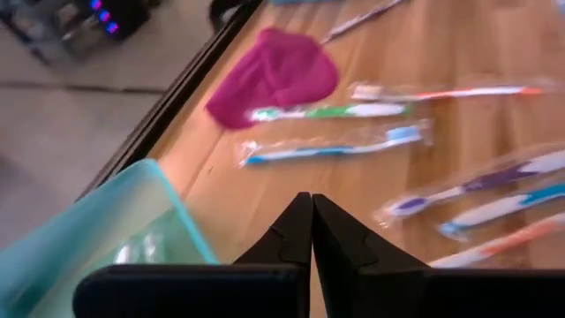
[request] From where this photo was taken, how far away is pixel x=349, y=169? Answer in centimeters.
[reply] 28.9cm.
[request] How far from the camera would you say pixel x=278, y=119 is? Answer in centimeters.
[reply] 36.1cm.
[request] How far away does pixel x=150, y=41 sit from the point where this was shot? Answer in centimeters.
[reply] 308.0cm.
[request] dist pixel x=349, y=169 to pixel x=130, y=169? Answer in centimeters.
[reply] 21.0cm.
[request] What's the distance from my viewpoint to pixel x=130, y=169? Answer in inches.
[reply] 10.4in.
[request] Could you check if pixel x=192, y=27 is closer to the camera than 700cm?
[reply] Yes.
